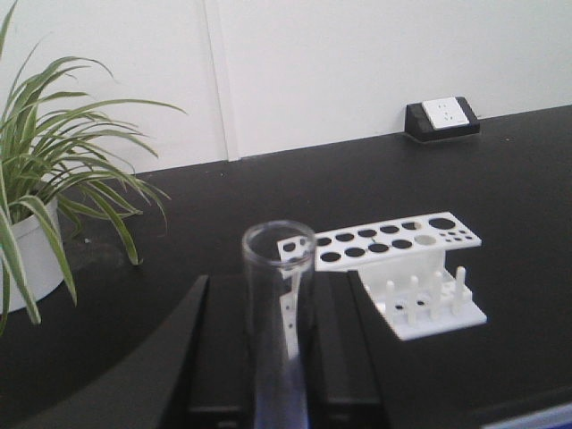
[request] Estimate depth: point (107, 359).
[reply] The camera is 20.2in from point (107, 359).
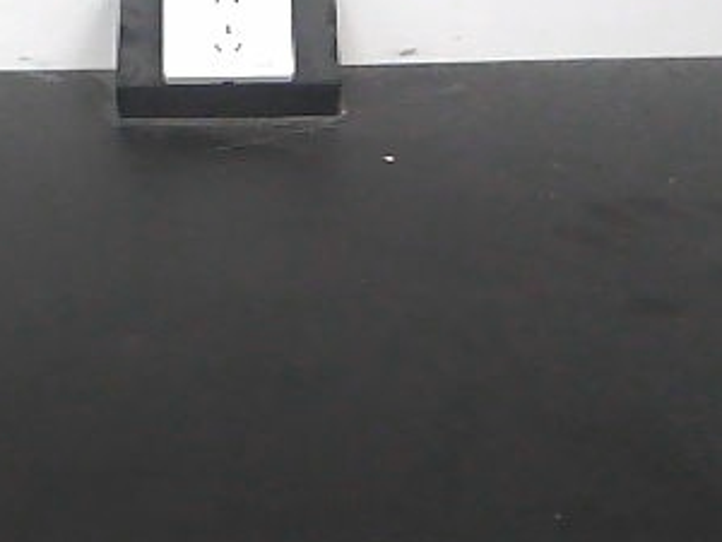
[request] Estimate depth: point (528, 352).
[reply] The camera is 22.5in from point (528, 352).
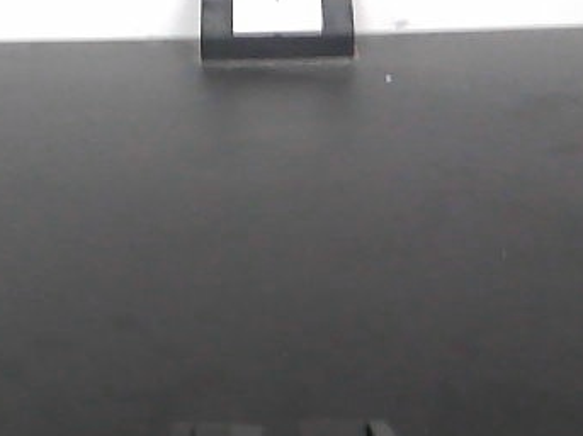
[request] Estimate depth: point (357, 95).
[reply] The camera is 28.6in from point (357, 95).
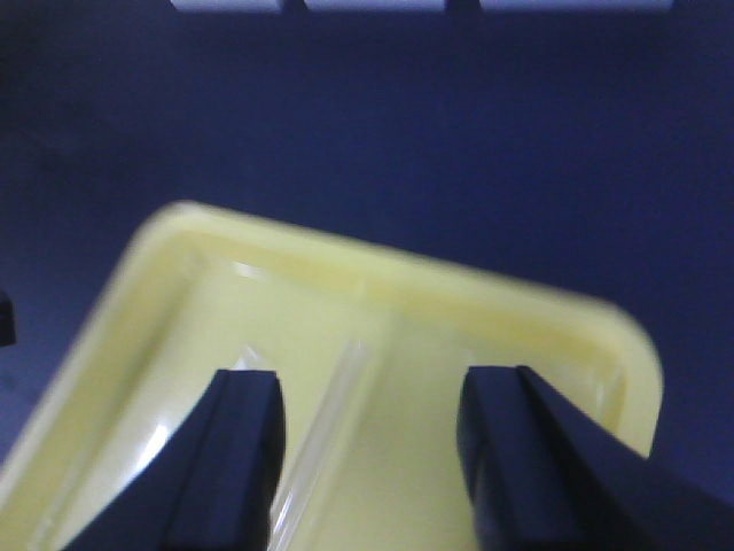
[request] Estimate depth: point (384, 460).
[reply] The camera is 11.7in from point (384, 460).
